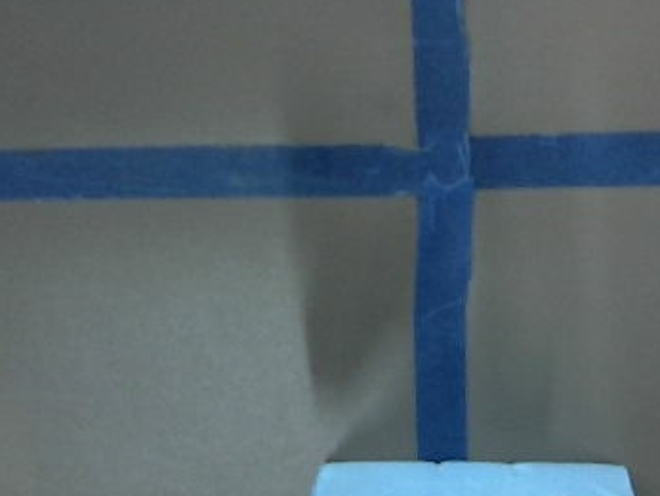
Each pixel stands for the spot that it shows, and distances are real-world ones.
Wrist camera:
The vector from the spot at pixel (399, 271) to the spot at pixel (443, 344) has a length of 1.7cm.
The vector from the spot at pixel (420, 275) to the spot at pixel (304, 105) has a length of 3.9cm.
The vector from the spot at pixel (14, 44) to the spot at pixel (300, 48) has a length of 5.4cm.
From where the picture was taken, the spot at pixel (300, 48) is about 16.0cm away.
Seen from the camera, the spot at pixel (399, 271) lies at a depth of 16.9cm.
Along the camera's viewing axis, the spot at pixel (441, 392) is 17.4cm out.
